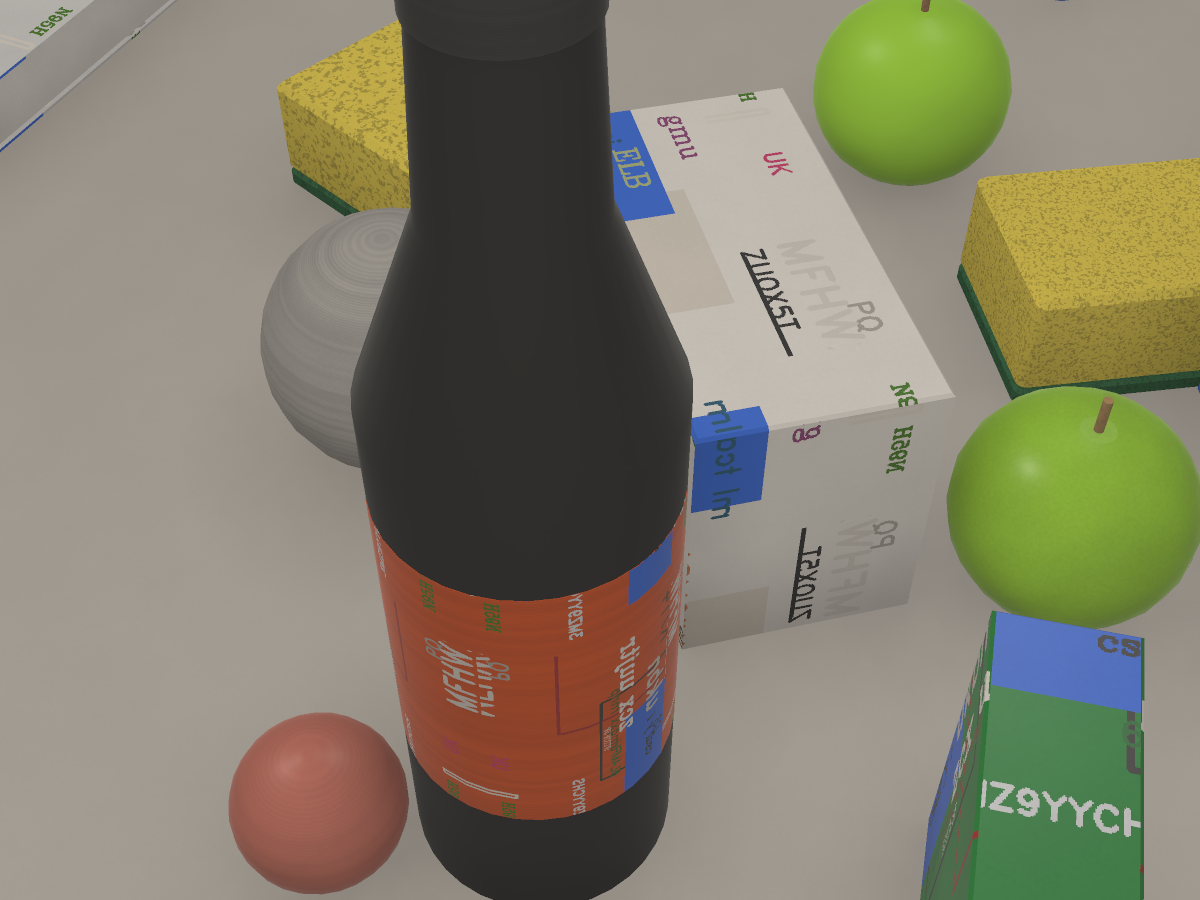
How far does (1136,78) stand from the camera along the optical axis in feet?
1.897

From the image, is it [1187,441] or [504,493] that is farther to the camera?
[1187,441]

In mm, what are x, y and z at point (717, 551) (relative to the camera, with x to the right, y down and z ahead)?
(28, 24, 378)

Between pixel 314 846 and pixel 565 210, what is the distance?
0.167 metres

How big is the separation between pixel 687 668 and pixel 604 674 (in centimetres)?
10.9

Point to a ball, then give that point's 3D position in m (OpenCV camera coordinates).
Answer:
(318, 803), at (-0.060, 0.075, 0.334)

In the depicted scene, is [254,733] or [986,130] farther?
[986,130]

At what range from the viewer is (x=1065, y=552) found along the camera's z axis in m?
0.372

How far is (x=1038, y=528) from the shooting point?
37.4 cm

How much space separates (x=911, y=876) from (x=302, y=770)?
0.463 feet

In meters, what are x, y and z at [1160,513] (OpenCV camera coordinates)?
(0.132, 0.015, 0.372)

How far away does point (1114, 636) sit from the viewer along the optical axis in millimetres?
306

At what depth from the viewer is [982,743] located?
0.953 ft

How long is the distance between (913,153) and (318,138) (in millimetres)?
191

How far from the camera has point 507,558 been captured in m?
0.264

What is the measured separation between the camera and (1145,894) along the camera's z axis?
1.179 feet

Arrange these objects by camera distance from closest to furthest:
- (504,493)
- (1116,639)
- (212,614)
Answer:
1. (504,493)
2. (1116,639)
3. (212,614)

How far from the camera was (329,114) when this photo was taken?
0.496m
